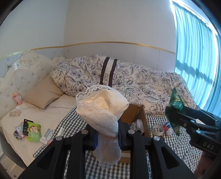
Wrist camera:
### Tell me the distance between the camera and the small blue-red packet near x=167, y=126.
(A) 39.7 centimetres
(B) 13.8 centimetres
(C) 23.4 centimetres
A

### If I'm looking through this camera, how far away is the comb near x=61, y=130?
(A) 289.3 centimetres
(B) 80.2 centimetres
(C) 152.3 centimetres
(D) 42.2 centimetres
D

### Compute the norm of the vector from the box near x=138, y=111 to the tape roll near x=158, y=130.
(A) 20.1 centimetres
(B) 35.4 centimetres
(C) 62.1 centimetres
A

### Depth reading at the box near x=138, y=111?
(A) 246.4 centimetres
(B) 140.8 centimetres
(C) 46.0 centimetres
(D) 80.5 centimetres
C

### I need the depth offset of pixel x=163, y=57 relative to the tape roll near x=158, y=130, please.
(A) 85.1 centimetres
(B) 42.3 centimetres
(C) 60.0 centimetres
C

